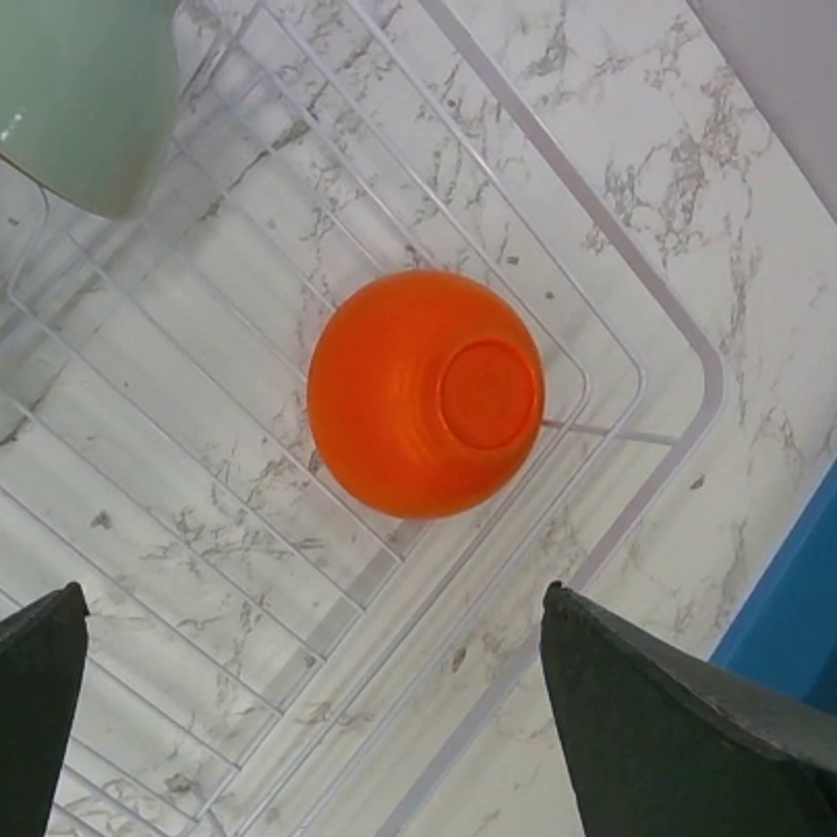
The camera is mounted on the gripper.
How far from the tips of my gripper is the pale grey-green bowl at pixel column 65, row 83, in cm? 17.0 cm
